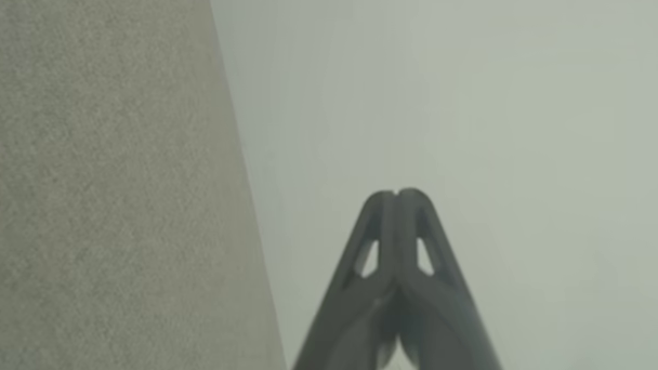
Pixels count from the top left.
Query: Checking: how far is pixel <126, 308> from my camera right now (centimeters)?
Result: Maybe 25.9 cm.
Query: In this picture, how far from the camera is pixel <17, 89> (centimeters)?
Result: Its depth is about 19.2 cm.
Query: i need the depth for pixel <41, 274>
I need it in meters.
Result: Close to 0.206 m.
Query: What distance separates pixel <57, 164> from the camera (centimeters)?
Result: 21.2 cm from the camera.
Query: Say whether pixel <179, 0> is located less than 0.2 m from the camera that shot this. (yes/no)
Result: no
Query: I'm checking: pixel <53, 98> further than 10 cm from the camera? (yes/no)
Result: yes
